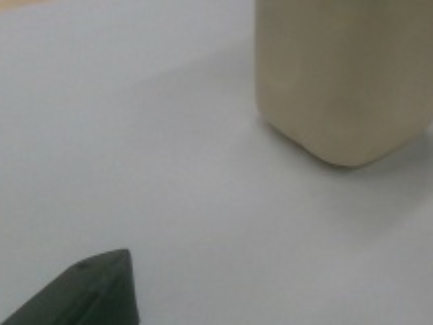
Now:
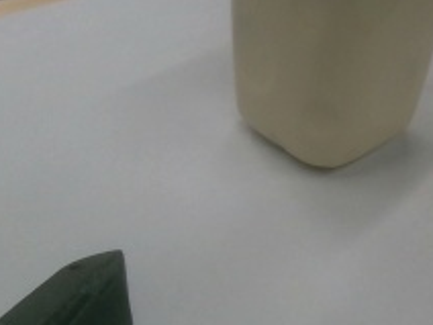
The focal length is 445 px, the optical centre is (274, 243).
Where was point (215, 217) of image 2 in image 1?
[232, 215]
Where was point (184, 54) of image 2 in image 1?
[200, 49]
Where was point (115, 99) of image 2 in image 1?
[129, 93]
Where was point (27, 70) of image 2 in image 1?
[40, 62]
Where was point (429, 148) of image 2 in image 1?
out of view
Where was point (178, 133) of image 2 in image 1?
[194, 129]
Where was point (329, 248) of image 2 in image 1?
[349, 249]
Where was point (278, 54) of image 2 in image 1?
[301, 48]
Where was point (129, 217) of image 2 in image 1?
[144, 213]
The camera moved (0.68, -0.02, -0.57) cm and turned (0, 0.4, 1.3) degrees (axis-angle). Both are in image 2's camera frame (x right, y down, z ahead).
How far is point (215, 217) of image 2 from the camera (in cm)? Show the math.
Match in image 1: (232, 215)
Lens distortion: small
Without the rotation = (232, 215) rotated by (0, -0.4, -1.3) degrees = (228, 216)
Disparity in x = 228 - 215 = 13 px
Pixels from centre = 228 - 274 = -46 px
Depth = (focal length · move right - pixels from centre · move ahead) / disparity = (445 · 0.68 - (-46) · (-0.57)) / 13 = (302.6 - 26.22) / 13 = 276.38 / 13 = 21.3 cm
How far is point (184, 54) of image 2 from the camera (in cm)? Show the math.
Match in image 1: (200, 49)
Lens distortion: small
Without the rotation = (200, 49) rotated by (0, -0.4, -1.3) degrees = (192, 51)
Disparity in x = 192 - 184 = 8 px, too small to triangulate
Depth by eye ≈ 31.7 cm
